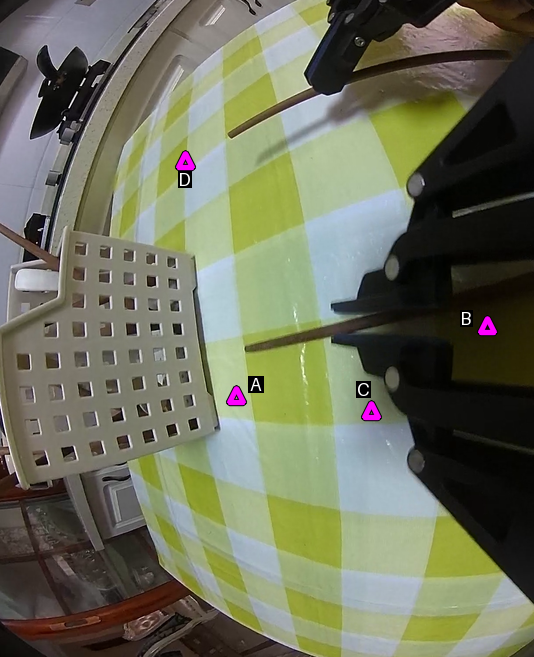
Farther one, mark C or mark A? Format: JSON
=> {"result": "mark A"}
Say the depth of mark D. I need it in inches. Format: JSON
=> {"result_in": 9.1}
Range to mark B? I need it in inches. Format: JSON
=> {"result_in": 3.5}
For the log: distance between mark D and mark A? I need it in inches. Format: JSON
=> {"result_in": 9.1}
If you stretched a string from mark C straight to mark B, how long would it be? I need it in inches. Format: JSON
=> {"result_in": 2.7}
